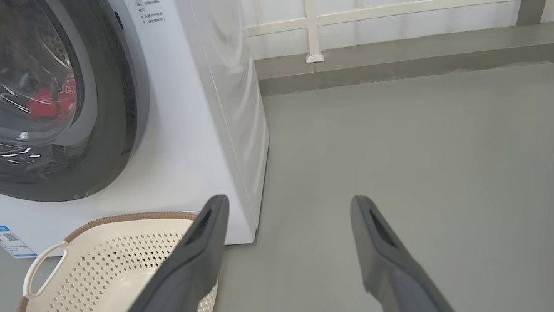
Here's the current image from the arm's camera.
[INFO] the spot at (430, 204) camera range: 686 millimetres.
[INFO] distance camera to the spot at (44, 98): 565 millimetres.
[INFO] nearer of the spot at (24, 192) and the spot at (355, 105): The spot at (24, 192).
[INFO] the spot at (248, 160) depth value: 672 millimetres.
[INFO] straight-line distance the spot at (430, 204) to the spot at (355, 105): 533 millimetres.
[INFO] the spot at (358, 133) z distance from camera: 977 millimetres.
[INFO] the spot at (120, 131) camera depth: 436 millimetres.
